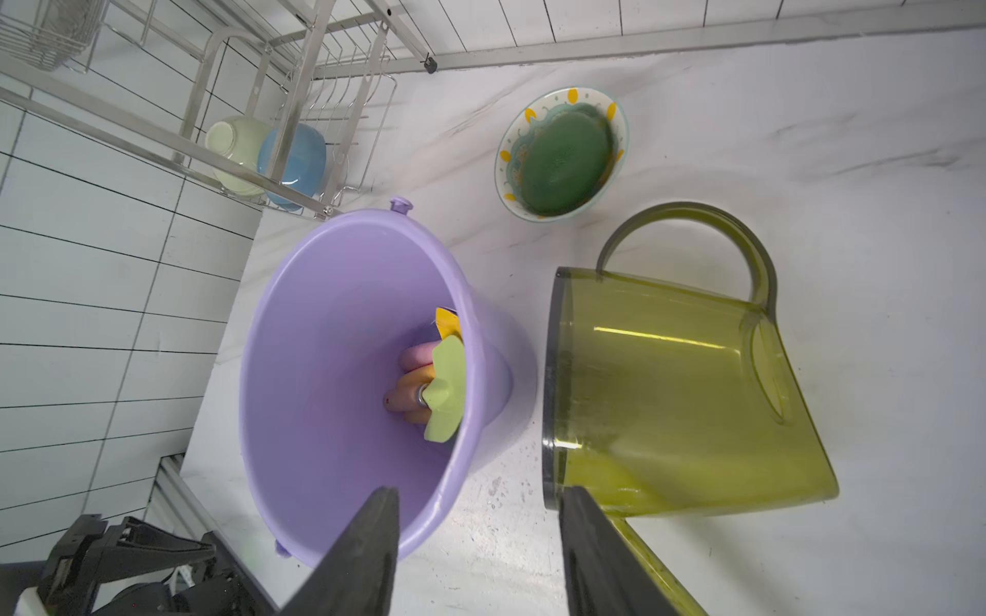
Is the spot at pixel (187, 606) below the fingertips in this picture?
Yes.
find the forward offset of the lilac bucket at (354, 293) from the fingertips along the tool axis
About 21.8 centimeters, forward only.
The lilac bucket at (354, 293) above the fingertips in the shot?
Yes.
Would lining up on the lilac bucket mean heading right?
no
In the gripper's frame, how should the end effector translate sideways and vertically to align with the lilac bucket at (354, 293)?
Move the gripper 11.5 centimeters left and 3.9 centimeters down.
